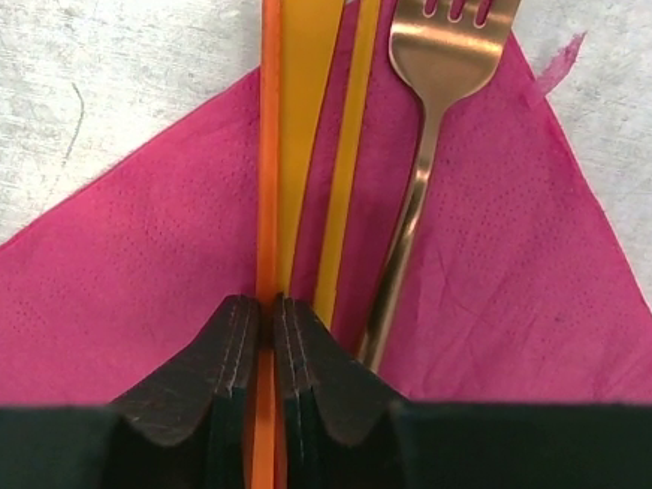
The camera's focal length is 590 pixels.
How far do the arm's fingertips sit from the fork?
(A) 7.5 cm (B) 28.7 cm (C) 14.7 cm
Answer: A
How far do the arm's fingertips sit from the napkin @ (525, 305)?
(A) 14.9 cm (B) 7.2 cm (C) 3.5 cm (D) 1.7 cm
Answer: B
